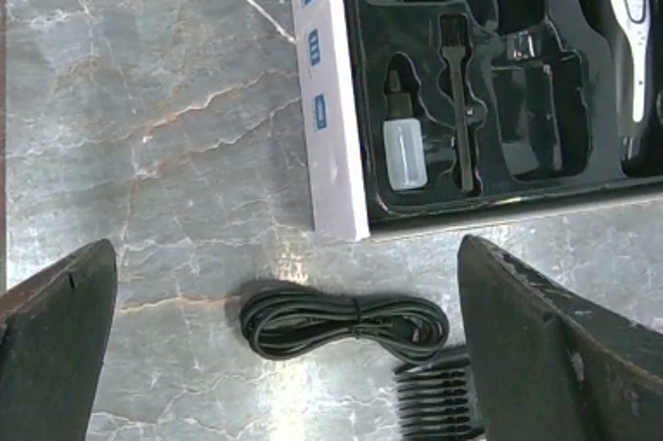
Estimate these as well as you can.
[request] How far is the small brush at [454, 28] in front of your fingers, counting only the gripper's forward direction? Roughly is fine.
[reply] 17cm
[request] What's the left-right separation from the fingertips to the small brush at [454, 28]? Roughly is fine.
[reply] right 8cm
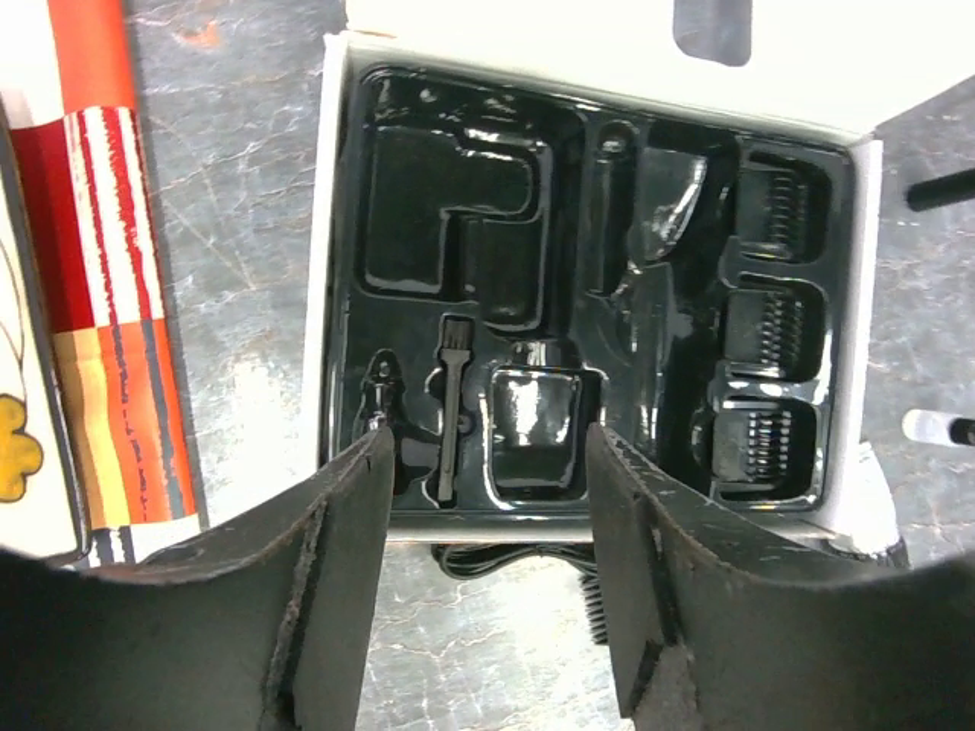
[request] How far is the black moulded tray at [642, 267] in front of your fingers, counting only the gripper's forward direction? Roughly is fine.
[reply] 14cm
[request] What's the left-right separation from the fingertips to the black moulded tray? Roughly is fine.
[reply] right 7cm
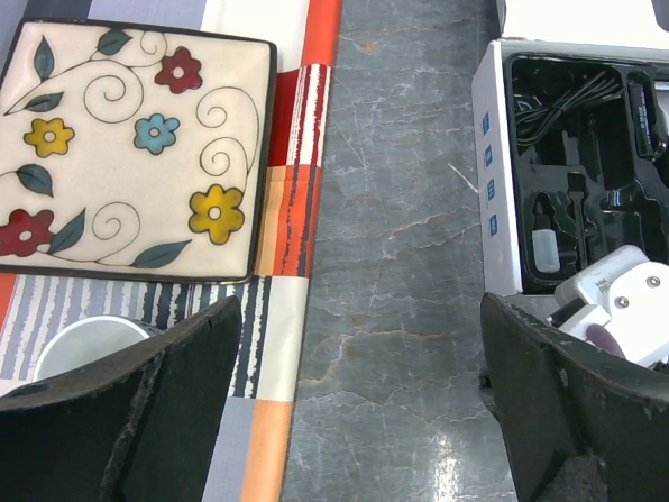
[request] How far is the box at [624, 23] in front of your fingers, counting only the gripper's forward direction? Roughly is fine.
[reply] 30cm
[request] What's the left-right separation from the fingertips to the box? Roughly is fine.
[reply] right 22cm
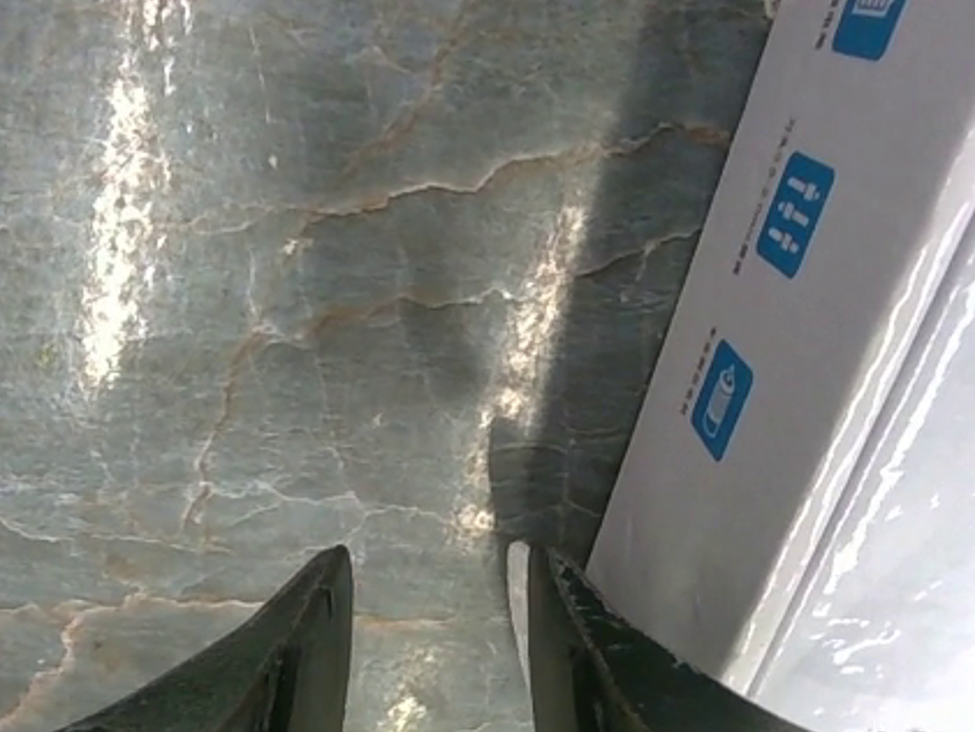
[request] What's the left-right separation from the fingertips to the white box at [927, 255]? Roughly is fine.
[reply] right 6cm
